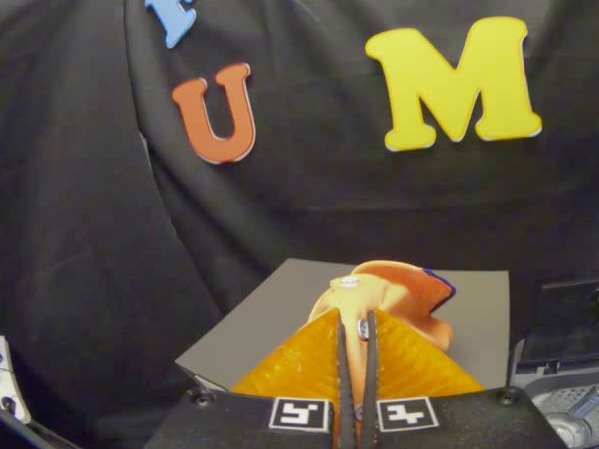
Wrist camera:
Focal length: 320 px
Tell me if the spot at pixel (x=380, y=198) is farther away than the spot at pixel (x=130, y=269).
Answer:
No
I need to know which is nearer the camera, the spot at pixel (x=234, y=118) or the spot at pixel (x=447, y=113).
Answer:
The spot at pixel (x=447, y=113)
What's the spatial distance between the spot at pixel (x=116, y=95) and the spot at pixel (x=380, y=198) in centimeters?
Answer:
88.1 centimeters
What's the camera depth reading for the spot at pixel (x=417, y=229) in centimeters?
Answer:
75.8 centimeters
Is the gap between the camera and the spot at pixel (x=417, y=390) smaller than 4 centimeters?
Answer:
No
